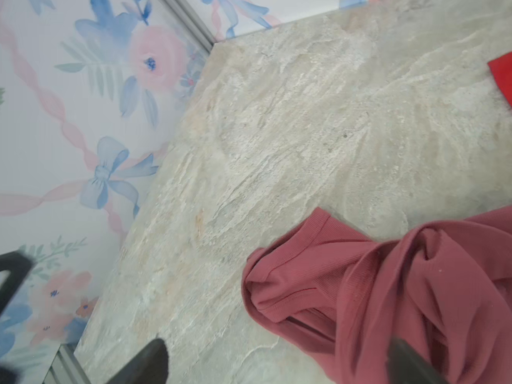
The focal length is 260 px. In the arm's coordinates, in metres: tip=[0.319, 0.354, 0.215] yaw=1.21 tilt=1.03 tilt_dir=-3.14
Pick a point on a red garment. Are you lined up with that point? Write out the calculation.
Red garment: pixel (459, 288)
Going straight down, the gripper lands at: (363, 345)
Error right in the picture ≈ 0.067 m
Error up in the picture ≈ 0.032 m
Picture right, in the arm's axes = (cos(yaw), sin(yaw)) = (cos(1.21), sin(1.21)) = (0.353, 0.936)
Picture up, in the arm's axes = (-sin(yaw), cos(yaw)) = (-0.936, 0.353)
Move = error right × picture right + error up × picture up = 0.067 × (0.353, 0.936) + 0.032 × (-0.936, 0.353) = (-0.006, 0.074) m
New position = tip + move = (0.319, 0.354) + (-0.006, 0.074) = (0.313, 0.428) m
Distance to move = √((-0.006)² + 0.074²) = 0.074 m
Lined up (within 0.02 m)? 0.074 ≥ 0.02, so no
